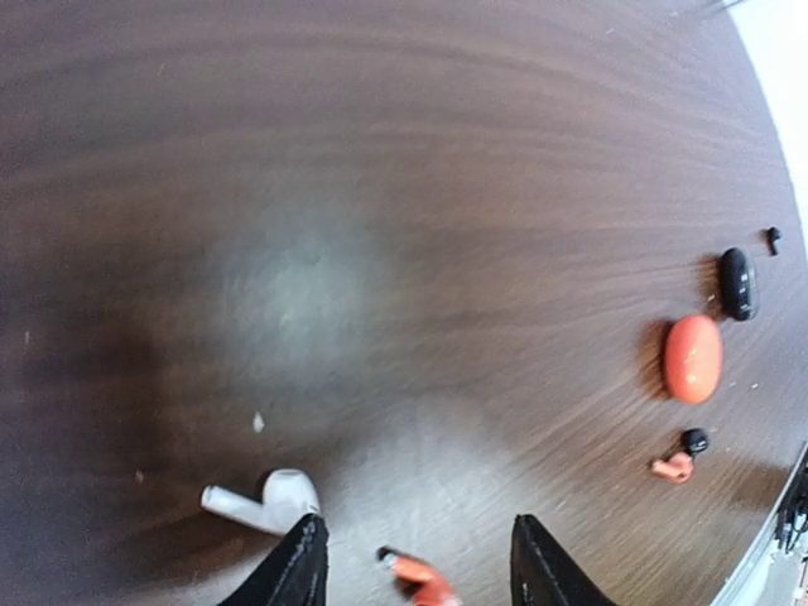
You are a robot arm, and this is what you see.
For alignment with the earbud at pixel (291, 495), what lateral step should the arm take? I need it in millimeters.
37 to the left

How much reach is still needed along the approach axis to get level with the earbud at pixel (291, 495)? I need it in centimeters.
1.8

